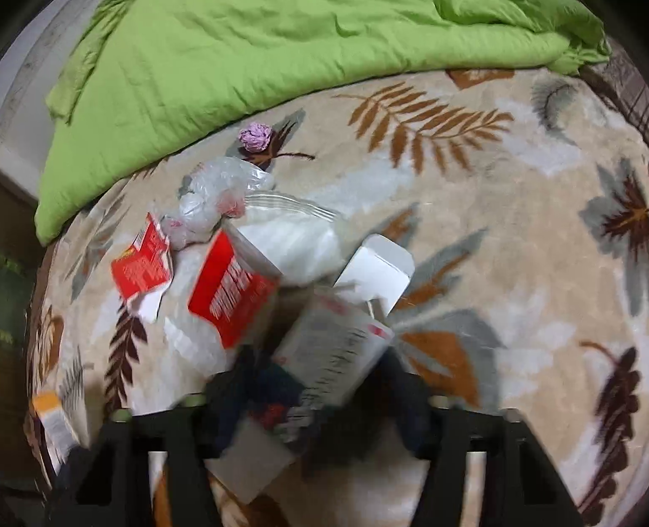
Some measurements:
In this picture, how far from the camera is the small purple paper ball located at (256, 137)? About 210 millimeters.
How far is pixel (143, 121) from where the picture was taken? Estimated at 249 millimeters.
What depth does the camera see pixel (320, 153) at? Close to 195 millimeters.
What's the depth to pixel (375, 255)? Roughly 126 millimeters from the viewpoint.
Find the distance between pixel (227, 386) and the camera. I'd say 79 millimeters.
